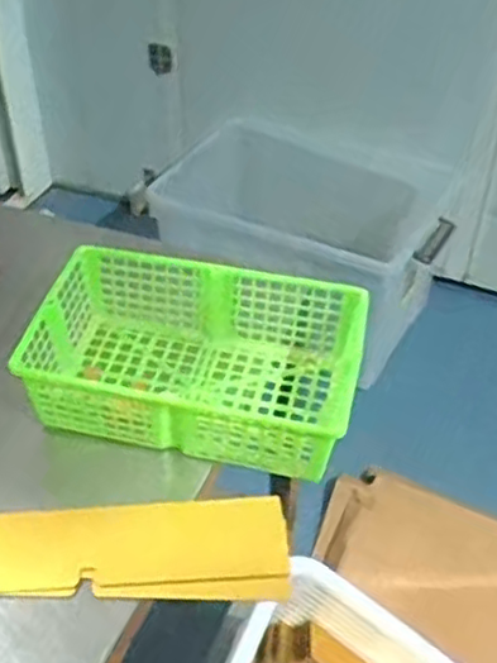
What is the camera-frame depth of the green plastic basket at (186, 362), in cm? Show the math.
Edge pixels: (27, 326), (355, 394)
Actual size across the line of sight ≈ 36.6 cm
Apparent size = √((355 - 27)² + (394 - 326)²) = 335 px
Focal length ≈ 810 px
Distance from the camera = focal length × actual size / apparent size = 810 × 36.6 / 335 = 88.5 cm
